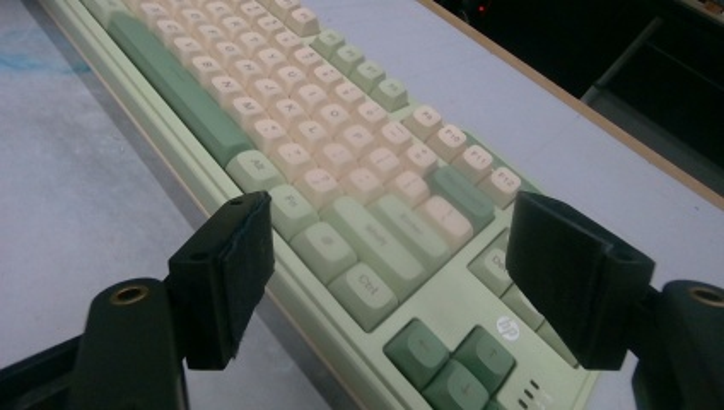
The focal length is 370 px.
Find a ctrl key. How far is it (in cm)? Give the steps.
Pixel: (361, 291)
Edges: (344, 273), (383, 316)
Apparent size = √((383 − 344)² + (316 − 273)²) = 58 px
Actual size ≈ 2.1 cm
Depth = focal length × actual size / apparent size = 370 × 2.1 / 58 = 13.4 cm
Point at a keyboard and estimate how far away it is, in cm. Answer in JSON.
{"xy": [260, 101], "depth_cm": 19.5}
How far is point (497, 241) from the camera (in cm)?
17.5
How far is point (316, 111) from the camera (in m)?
0.200
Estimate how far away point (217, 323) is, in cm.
6.8
